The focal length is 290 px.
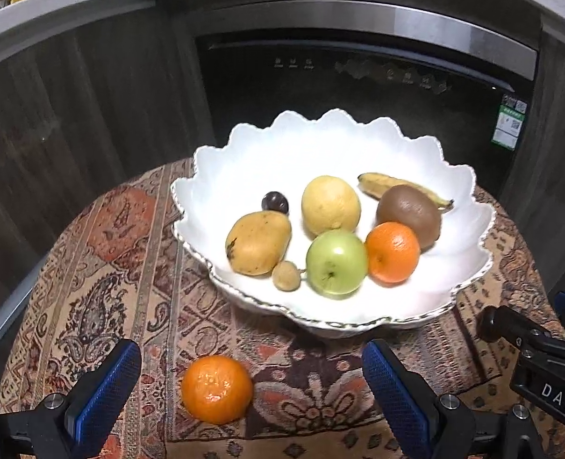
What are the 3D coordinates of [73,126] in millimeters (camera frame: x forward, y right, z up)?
(340, -317, 173)

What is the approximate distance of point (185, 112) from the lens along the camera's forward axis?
0.566 m

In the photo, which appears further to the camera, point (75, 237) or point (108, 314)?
point (75, 237)

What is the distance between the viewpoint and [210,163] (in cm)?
28.4

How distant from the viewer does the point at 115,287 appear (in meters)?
0.237

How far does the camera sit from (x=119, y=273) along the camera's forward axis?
251 millimetres

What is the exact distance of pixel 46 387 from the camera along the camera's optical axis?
156mm

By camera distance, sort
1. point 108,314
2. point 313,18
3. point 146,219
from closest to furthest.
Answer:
1. point 108,314
2. point 146,219
3. point 313,18

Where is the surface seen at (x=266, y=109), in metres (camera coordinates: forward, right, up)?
(0.517, -0.026, 0.230)

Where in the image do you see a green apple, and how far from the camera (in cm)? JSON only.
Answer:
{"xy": [335, 262], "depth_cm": 19.8}

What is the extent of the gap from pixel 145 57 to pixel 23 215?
13.76 inches

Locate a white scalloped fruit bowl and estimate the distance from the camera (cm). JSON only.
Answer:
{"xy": [254, 150], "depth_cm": 31.9}

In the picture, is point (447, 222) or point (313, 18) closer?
point (447, 222)

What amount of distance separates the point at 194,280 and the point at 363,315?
0.484 ft

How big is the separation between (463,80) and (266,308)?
422 millimetres

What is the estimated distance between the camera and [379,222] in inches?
9.67

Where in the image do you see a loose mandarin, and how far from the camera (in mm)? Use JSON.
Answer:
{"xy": [216, 389], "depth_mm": 145}

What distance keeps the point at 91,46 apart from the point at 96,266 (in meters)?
0.358

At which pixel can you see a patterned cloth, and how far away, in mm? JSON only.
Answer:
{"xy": [105, 271], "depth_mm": 255}

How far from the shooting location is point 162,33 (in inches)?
16.98

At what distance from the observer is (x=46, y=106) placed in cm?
28.4

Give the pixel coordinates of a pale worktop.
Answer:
(35, 25)
